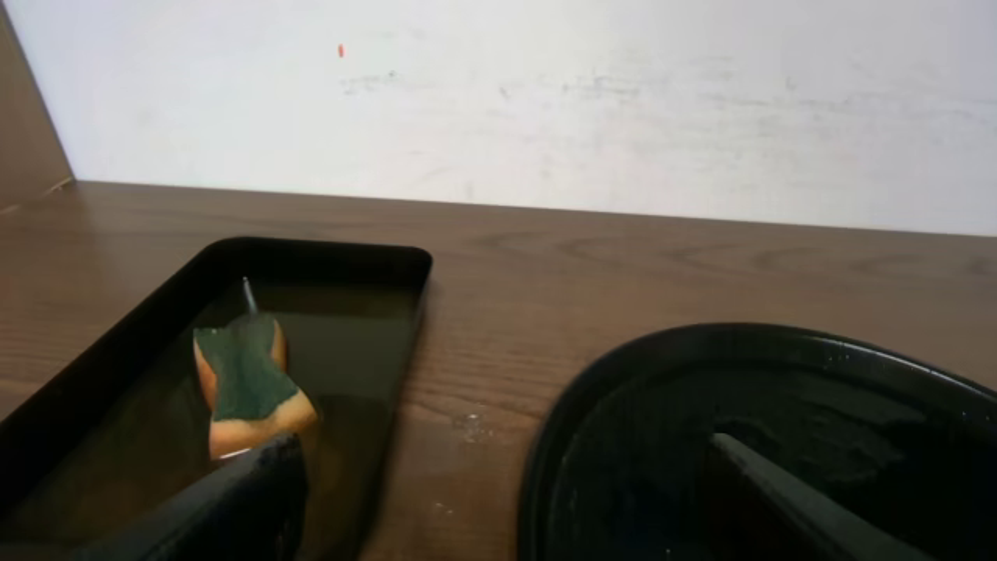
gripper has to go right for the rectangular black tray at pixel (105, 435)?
no
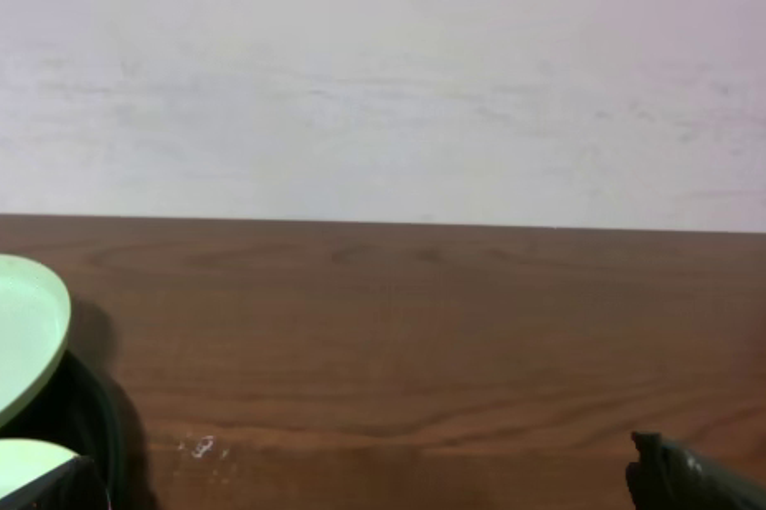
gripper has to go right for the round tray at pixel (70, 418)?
no
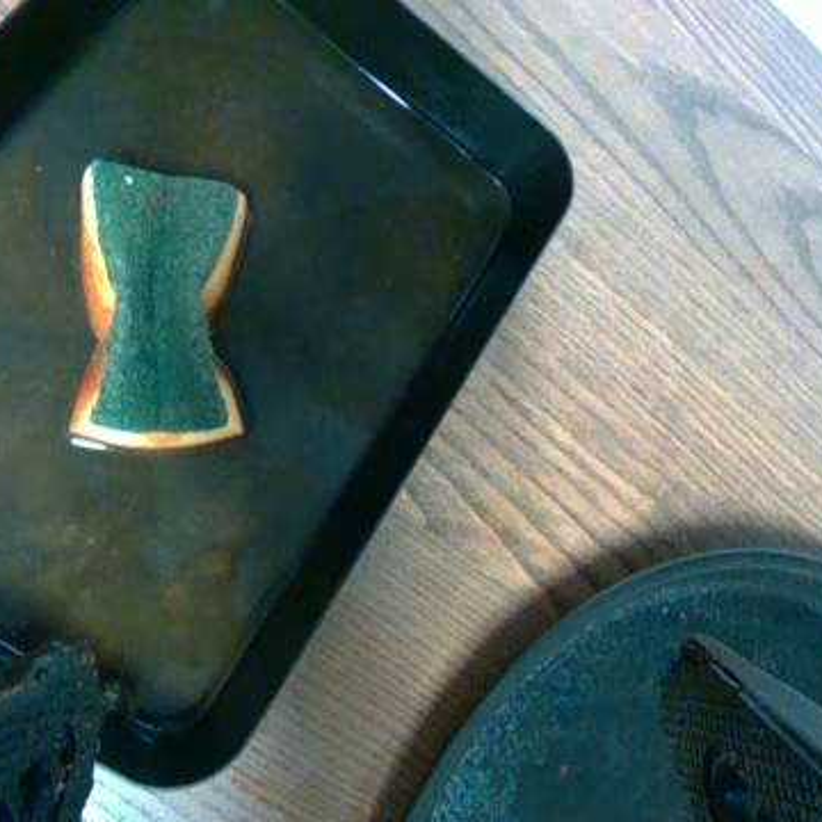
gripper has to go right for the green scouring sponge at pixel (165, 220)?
no
